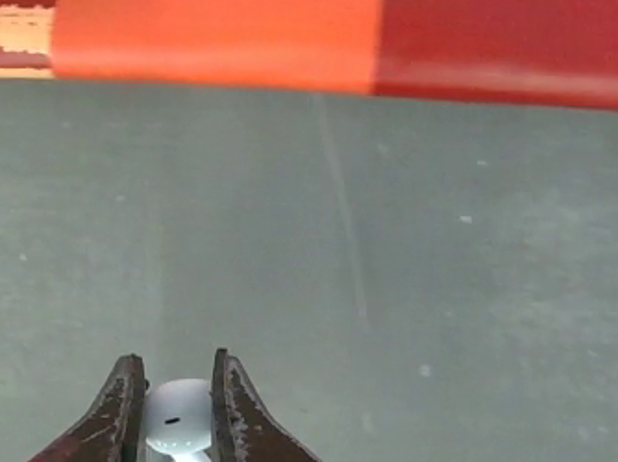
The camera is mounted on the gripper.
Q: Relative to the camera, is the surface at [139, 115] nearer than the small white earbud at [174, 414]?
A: No
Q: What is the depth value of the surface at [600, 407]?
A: Around 229mm
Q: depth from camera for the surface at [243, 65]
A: Around 206mm
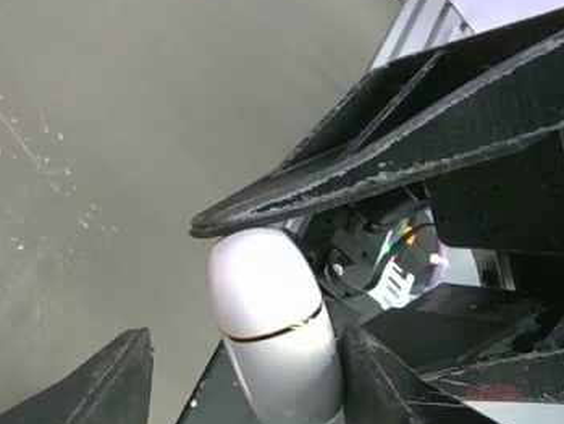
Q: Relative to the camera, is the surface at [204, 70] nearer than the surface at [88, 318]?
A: No
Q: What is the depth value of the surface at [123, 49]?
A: Around 427mm
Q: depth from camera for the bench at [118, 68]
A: Around 420mm
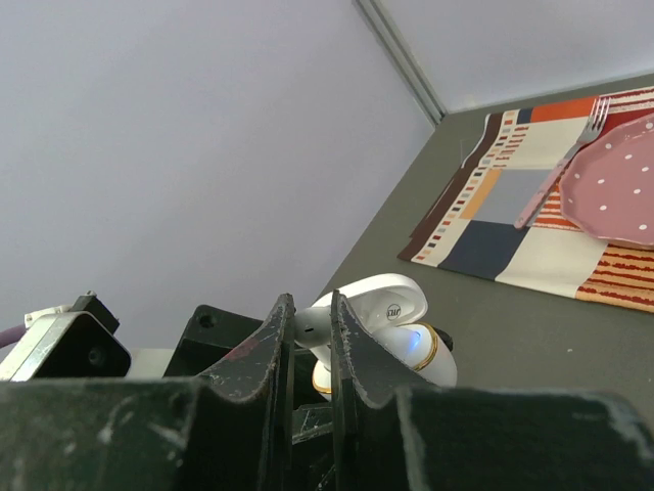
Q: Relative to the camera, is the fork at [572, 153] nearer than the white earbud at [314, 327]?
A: No
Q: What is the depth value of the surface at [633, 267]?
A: Around 381mm
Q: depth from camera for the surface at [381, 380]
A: Around 75mm
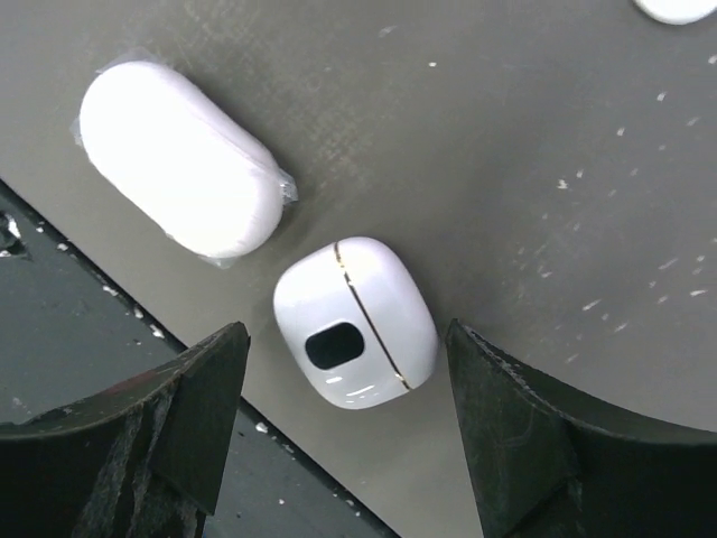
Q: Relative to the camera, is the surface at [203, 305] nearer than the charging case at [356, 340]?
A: No
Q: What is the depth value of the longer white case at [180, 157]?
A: Around 127mm
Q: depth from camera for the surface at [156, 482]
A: Around 81mm
